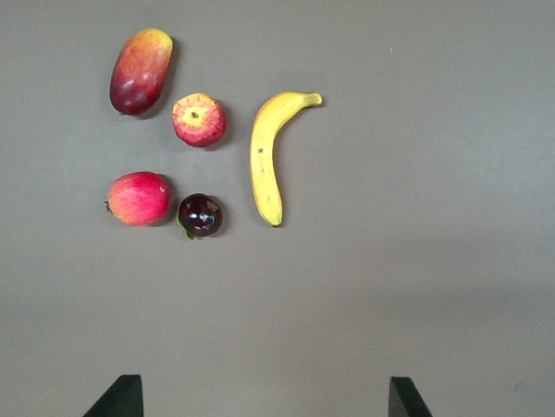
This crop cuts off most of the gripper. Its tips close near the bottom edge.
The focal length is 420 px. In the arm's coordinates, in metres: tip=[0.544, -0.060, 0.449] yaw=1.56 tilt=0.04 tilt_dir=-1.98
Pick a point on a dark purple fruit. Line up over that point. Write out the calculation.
Dark purple fruit: pixel (200, 216)
Where the gripper would land: (297, 260)
Error right in the image ≈ -0.128 m
Error up in the image ≈ 0.068 m
Image right, in the arm's axes = (cos(yaw), sin(yaw)) = (cos(1.56), sin(1.56)) = (0.011, 1.000)
Image up, in the arm's axes = (-sin(yaw), cos(yaw)) = (-1.000, 0.011)
Move = error right · image right + error up · image up = -0.128 · (0.011, 1.000) + 0.068 · (-1.000, 0.011) = (-0.069, -0.127) m
Target = tip + move = (0.544, -0.060) + (-0.069, -0.127) = (0.475, -0.187) m
Length of the move = √((-0.069)² + (-0.127)²) = 0.145 m
Already lined up (within 0.02 m)? 0.145 ≥ 0.02, so no
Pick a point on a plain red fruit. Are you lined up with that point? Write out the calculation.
Plain red fruit: pixel (138, 202)
Where the gripper would land: (297, 260)
Error right in the image ≈ -0.206 m
Error up in the image ≈ 0.088 m
Image right, in the arm's axes = (cos(yaw), sin(yaw)) = (cos(1.56), sin(1.56)) = (0.011, 1.000)
Image up, in the arm's axes = (-sin(yaw), cos(yaw)) = (-1.000, 0.011)
Move = error right · image right + error up · image up = -0.206 · (0.011, 1.000) + 0.088 · (-1.000, 0.011) = (-0.090, -0.205) m
Target = tip + move = (0.544, -0.060) + (-0.090, -0.205) = (0.454, -0.265) m
Length of the move = √((-0.090)² + (-0.205)²) = 0.224 m
Lined up (within 0.02 m)? 0.224 ≥ 0.02, so no
